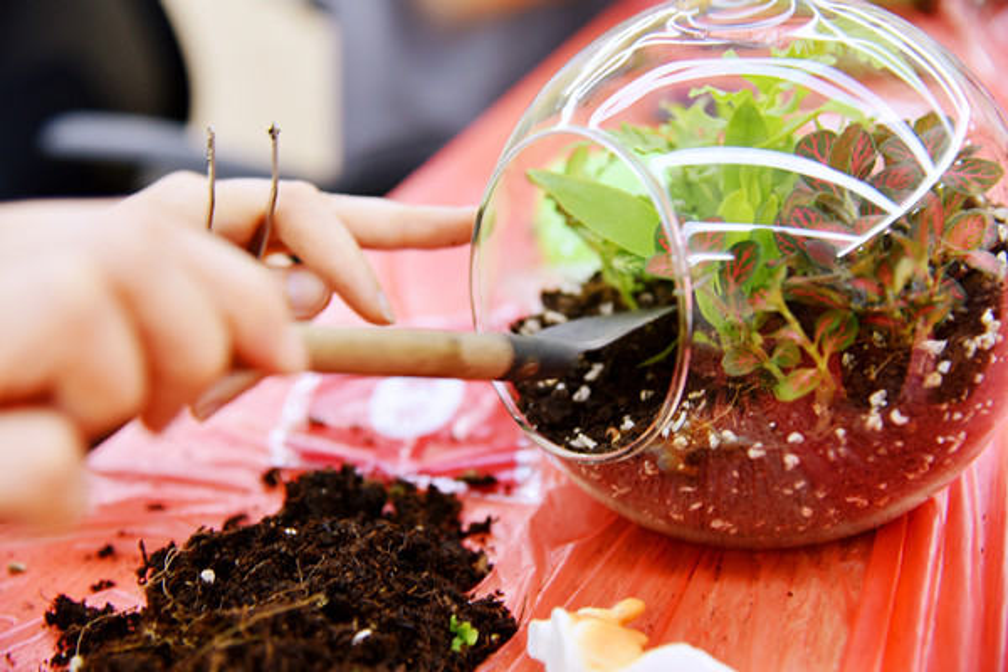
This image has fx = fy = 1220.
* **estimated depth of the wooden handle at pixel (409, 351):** 15 in
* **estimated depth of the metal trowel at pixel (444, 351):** 16 in
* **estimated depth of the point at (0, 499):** 13 in
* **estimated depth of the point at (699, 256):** 16 in
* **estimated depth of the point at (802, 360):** 16 in
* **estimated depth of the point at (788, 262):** 16 in
